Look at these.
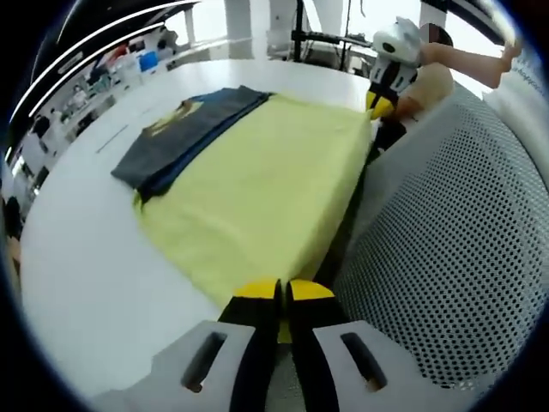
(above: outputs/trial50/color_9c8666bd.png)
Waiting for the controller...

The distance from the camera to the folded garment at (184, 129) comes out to 10.5 inches.
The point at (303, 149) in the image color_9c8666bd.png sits 9.2 inches from the camera.
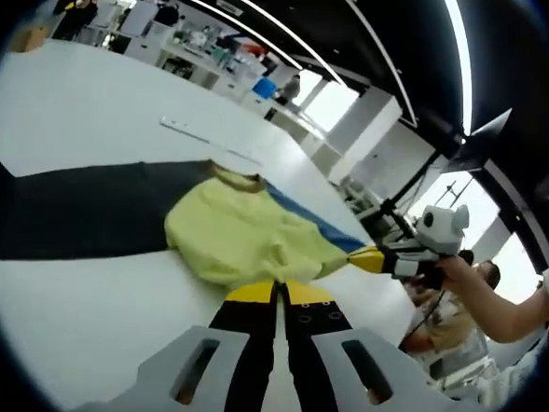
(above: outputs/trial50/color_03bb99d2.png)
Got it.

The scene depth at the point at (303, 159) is 36.8 inches.
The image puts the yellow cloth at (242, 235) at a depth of 10.7 inches.
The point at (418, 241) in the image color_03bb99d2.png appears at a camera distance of 9.4 inches.
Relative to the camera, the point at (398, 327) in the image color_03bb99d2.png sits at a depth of 13.6 inches.
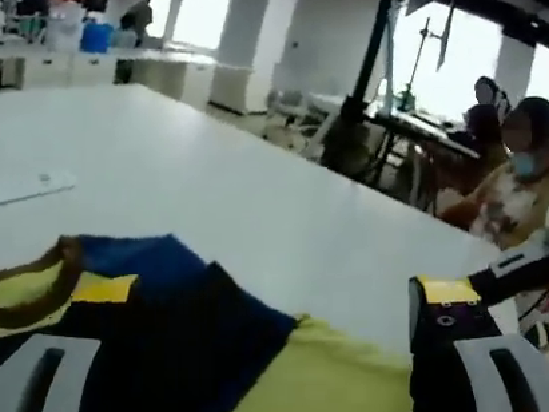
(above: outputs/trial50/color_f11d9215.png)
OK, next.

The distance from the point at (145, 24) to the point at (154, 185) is 161.2 inches.
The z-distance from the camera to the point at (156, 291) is 8.3 inches.
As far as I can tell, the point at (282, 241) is 13.0 inches from the camera.
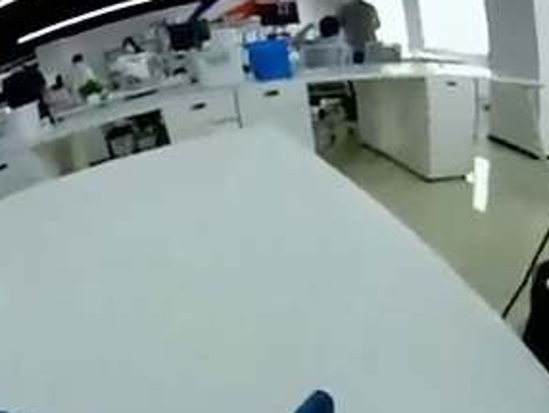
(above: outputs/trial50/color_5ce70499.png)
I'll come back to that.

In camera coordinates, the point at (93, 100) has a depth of 186.8 inches.
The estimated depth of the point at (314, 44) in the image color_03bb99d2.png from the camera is 152.9 inches.
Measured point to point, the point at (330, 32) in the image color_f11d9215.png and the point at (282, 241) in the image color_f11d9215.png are 195.2 inches apart.
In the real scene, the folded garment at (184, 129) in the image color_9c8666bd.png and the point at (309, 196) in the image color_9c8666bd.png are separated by 9.9 inches, point to point.
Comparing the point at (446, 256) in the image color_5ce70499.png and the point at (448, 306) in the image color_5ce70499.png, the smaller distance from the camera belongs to the point at (448, 306) in the image color_5ce70499.png.
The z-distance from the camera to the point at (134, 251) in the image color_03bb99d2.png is 6.3 inches.
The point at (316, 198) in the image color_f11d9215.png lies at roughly 17.8 inches from the camera.
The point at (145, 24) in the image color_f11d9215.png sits 123.4 inches from the camera.
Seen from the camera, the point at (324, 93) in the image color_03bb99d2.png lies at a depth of 211.1 inches.
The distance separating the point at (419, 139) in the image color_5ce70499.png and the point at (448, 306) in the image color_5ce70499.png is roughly 102.5 inches.
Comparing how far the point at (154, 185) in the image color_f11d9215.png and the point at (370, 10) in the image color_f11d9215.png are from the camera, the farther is the point at (370, 10) in the image color_f11d9215.png.
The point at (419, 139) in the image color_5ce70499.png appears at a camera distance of 105.4 inches.
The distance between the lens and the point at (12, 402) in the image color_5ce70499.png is 9.1 inches.
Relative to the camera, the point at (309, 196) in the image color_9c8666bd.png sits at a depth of 6.9 inches.
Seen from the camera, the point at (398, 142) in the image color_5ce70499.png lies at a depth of 115.8 inches.
